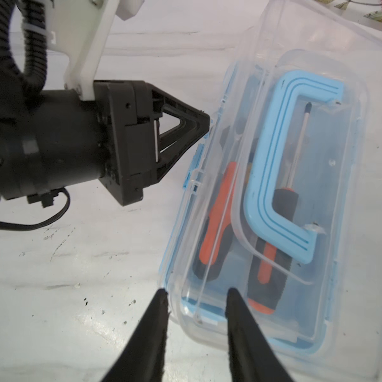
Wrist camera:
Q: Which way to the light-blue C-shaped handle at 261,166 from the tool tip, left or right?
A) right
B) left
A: A) right
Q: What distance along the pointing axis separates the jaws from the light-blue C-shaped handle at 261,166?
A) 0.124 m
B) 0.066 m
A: B) 0.066 m
